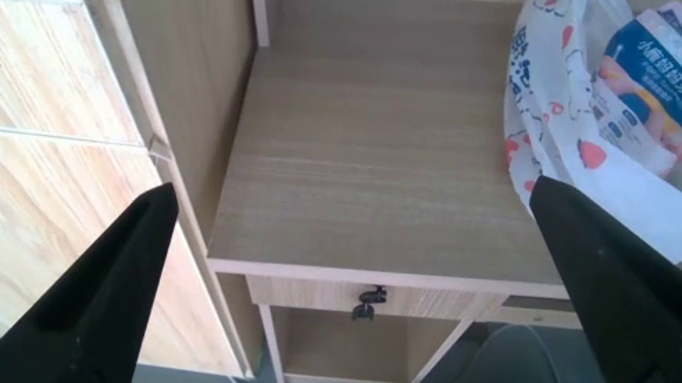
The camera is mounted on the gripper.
Q1. For this image, determine the depth of pixel 260,97.
(A) 1.429 m
(B) 2.273 m
(C) 0.898 m
(D) 0.565 m
A1. (D) 0.565 m

Q2. hey which is further back, the bag at 560,96 or pixel 406,120
(A) the bag at 560,96
(B) pixel 406,120
A2. (B) pixel 406,120

Q3. Compute the depth of pixel 399,29 in camera coordinates.
(A) 0.670 m
(B) 0.375 m
(C) 0.210 m
A3. (A) 0.670 m

Q4. I'd like the distance from the camera to pixel 585,372.
(A) 0.740 m
(B) 1.096 m
A4. (B) 1.096 m

